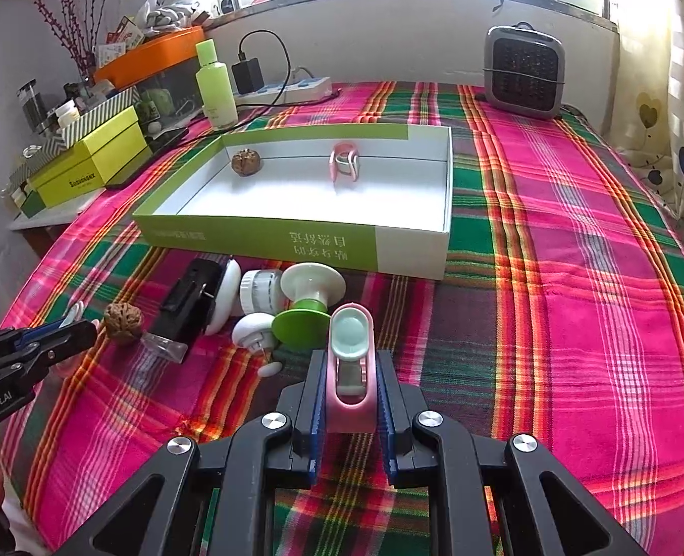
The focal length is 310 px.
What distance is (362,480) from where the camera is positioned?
109 mm

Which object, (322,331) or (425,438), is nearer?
(425,438)

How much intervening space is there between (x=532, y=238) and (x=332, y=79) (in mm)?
605

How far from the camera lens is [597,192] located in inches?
8.41

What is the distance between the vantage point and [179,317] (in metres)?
0.158

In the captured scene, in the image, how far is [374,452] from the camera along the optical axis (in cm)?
11.7

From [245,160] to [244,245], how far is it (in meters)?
0.127

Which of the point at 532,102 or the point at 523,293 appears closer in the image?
the point at 523,293

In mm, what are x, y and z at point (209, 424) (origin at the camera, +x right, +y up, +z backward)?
(-67, -73, -133)

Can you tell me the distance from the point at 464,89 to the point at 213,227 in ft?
1.604

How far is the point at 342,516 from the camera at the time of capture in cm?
9.8

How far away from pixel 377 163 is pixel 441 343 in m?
0.183

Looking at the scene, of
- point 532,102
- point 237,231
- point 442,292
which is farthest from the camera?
point 532,102

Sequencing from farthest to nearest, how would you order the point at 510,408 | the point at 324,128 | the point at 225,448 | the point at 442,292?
the point at 324,128 > the point at 442,292 > the point at 510,408 > the point at 225,448

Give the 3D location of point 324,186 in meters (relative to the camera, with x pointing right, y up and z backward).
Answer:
(-0.015, 0.078, -0.256)

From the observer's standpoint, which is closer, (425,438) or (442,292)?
(425,438)

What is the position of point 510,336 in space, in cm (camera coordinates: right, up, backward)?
(8.7, -3.0, -14.2)

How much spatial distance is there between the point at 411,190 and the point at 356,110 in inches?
9.13

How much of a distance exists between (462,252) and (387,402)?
12.8 cm

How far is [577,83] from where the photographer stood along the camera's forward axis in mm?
418

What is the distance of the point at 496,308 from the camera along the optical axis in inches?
6.08

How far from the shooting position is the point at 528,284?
161 mm

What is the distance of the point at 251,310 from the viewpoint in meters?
0.155
